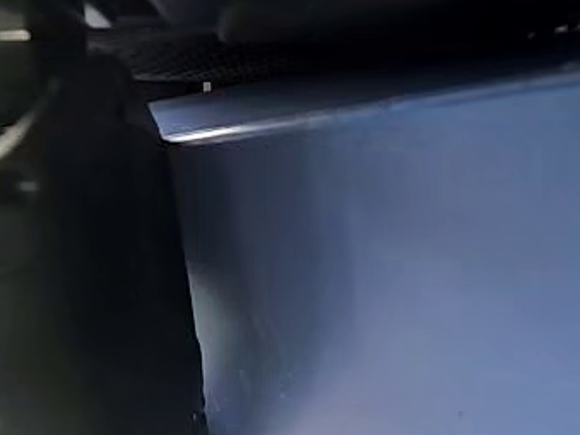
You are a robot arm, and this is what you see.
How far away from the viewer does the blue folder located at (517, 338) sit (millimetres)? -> 63 mm.
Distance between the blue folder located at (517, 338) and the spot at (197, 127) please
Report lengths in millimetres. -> 50 mm.
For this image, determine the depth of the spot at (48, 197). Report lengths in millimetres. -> 49 mm.
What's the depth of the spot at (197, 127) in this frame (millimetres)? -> 71 mm.
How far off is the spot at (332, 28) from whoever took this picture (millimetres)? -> 62 mm.
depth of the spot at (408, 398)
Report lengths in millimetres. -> 73 mm.
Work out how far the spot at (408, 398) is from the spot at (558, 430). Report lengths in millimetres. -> 20 mm.
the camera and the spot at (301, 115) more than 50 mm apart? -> Yes.
